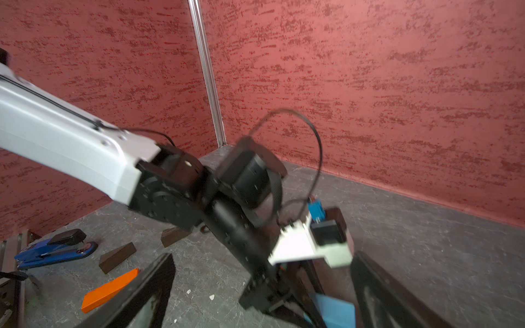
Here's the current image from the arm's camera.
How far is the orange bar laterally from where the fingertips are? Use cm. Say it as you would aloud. left by twenty-nine centimetres
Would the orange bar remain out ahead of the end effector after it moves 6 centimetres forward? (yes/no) yes
